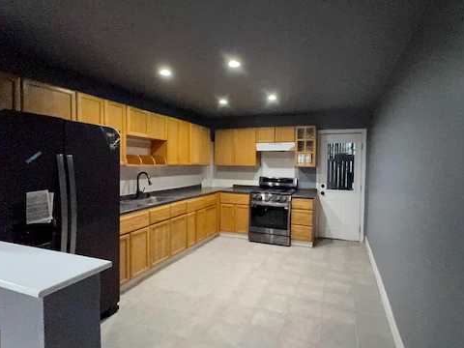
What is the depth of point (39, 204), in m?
1.782
